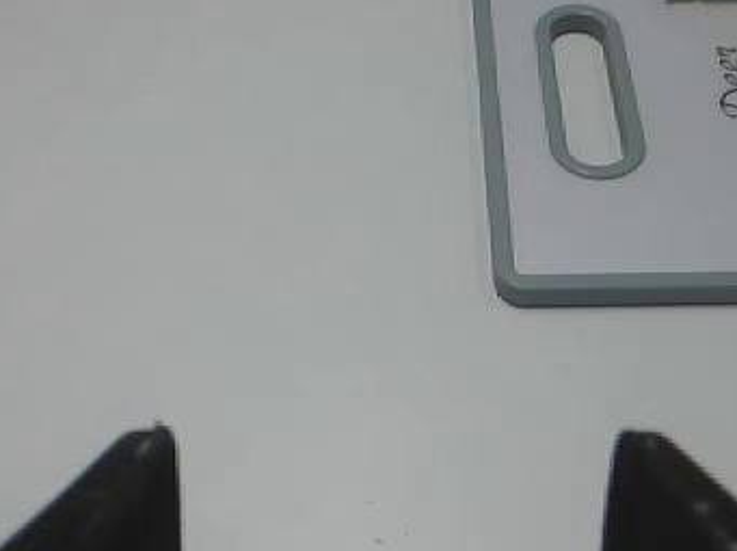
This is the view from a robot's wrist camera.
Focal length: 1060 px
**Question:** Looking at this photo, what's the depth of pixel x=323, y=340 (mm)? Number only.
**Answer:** 401

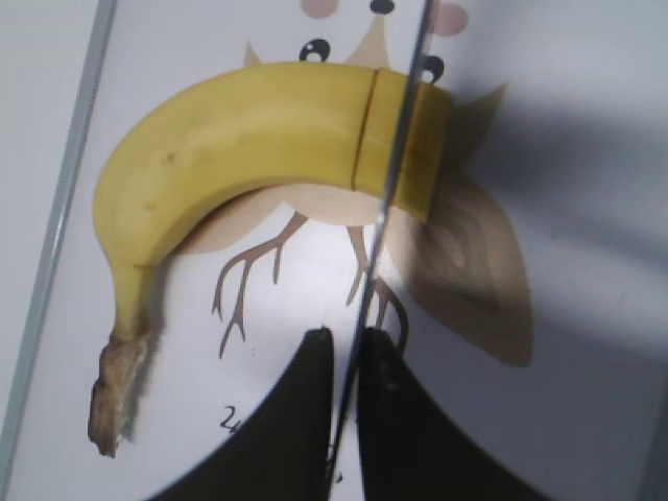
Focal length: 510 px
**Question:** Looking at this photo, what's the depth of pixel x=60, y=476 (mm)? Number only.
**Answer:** 199

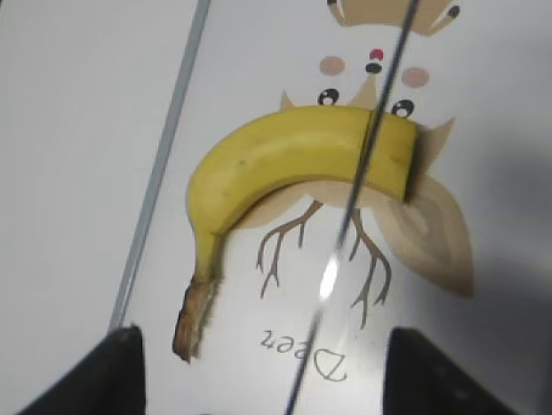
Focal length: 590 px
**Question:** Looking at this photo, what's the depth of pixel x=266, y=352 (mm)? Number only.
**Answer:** 304

